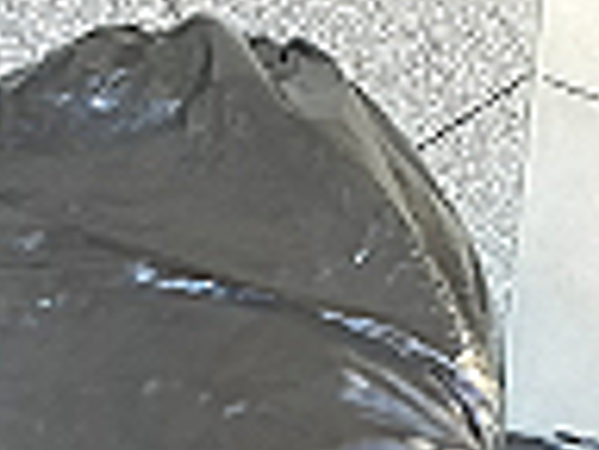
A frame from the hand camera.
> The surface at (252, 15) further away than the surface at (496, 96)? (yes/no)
No
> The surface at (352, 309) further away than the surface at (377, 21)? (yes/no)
No
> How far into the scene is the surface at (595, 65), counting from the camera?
Approximately 122.1 cm
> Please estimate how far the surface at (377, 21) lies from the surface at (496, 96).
Approximately 28.4 cm
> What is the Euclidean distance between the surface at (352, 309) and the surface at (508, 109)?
Approximately 109.8 cm
